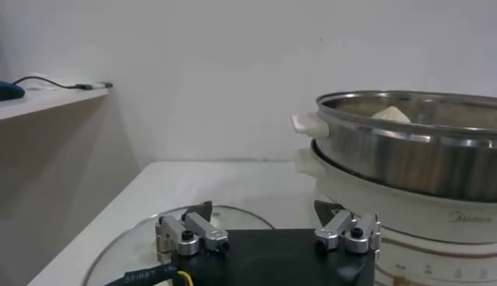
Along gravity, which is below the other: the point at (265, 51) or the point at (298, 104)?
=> point at (298, 104)
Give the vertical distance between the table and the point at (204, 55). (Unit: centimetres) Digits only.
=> 28.2
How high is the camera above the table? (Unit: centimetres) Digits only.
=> 29.2
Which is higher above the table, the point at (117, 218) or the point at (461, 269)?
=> point at (461, 269)
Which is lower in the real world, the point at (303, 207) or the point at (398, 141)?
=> point at (303, 207)
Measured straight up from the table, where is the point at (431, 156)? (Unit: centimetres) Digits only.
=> 19.4
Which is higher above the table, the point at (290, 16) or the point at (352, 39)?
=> point at (290, 16)
